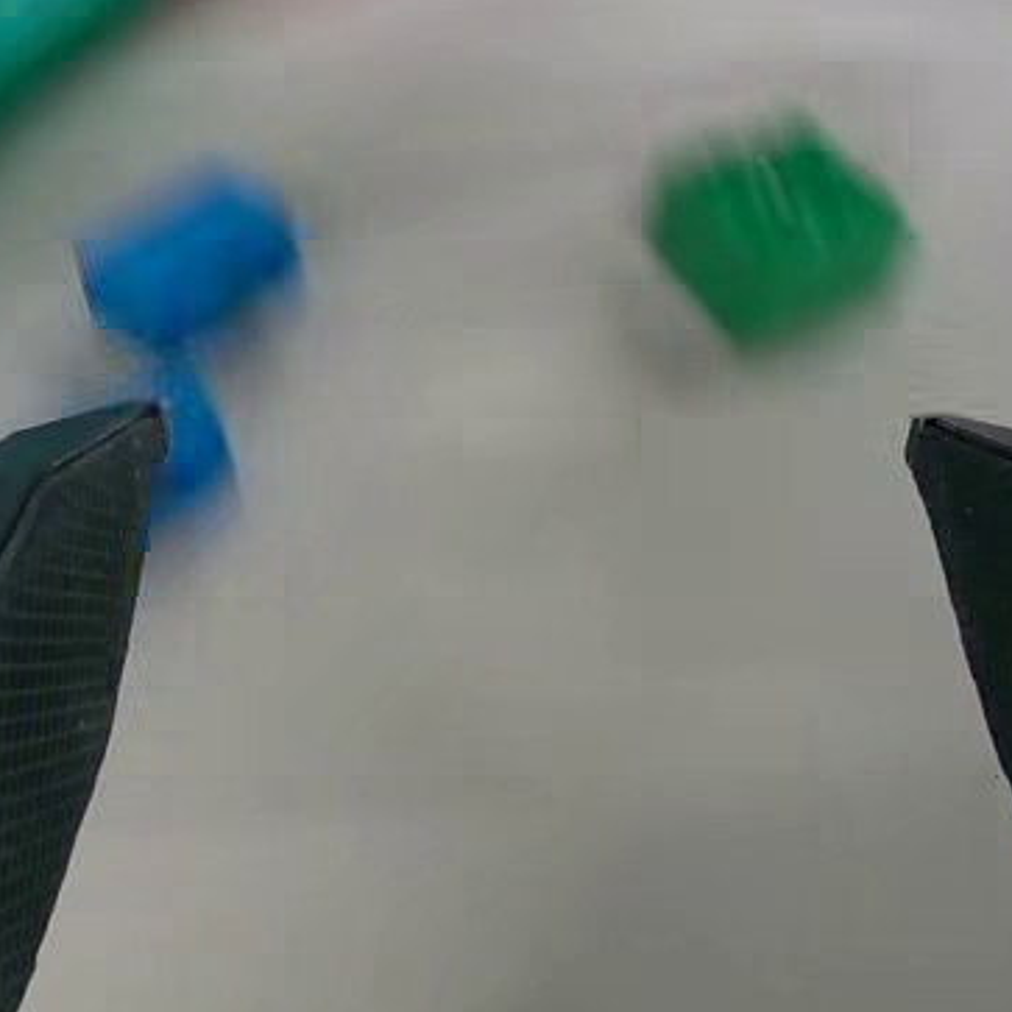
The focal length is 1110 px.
**Question:** Drawing a vertical line through the green stud-topped block at column 770, row 221, how many of the blue block at column 174, row 274 and the green stud-topped block at column 770, row 221 lie strictly to its right in the picture: none or one?
**Answer:** none

**Question:** If something were placed exactly halfway between the green stud-topped block at column 770, row 221 and the blue block at column 174, row 274, would it appear to the left of the green stud-topped block at column 770, row 221?
**Answer:** yes

